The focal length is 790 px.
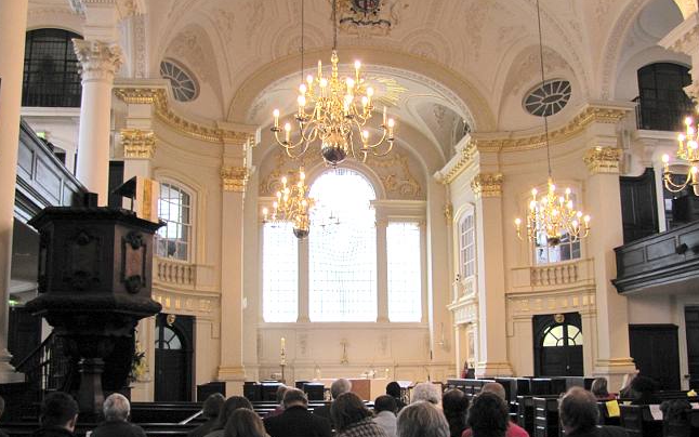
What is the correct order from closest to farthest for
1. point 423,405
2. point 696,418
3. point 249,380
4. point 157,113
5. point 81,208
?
point 423,405 < point 81,208 < point 696,418 < point 157,113 < point 249,380

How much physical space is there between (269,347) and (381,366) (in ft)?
11.9

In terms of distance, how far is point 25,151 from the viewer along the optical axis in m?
9.54

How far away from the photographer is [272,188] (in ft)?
84.5

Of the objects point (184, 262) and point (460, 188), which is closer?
point (184, 262)

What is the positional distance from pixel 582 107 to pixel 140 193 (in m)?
13.1

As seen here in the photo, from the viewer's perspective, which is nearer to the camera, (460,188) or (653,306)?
(653,306)

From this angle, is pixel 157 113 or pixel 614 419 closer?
pixel 614 419

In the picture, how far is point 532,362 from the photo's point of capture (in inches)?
797

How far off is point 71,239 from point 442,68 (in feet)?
52.2

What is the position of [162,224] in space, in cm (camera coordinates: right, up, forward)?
(-188, -6, 795)

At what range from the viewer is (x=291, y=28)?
20507 millimetres

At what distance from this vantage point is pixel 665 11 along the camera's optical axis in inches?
738

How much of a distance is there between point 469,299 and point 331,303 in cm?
523

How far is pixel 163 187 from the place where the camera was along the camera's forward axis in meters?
18.9

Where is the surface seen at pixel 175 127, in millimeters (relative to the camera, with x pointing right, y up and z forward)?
(-4182, 2201, 19027)

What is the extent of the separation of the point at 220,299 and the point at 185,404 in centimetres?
752

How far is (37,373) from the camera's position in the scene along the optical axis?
8370 millimetres

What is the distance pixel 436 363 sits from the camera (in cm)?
2515

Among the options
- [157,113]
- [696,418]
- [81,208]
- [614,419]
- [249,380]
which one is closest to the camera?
[81,208]

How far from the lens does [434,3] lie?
20.2 metres

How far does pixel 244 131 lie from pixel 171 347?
18.8ft

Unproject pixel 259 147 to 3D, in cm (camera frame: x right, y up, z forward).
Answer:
(-293, 230, 2563)
